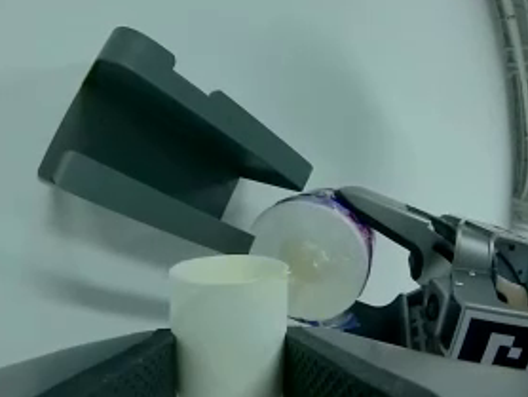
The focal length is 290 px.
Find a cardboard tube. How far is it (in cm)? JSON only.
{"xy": [228, 301], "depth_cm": 8.1}
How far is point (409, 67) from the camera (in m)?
0.462
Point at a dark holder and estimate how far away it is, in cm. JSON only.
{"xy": [145, 147], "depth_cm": 23.0}
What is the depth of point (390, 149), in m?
0.455
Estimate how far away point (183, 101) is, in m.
0.144
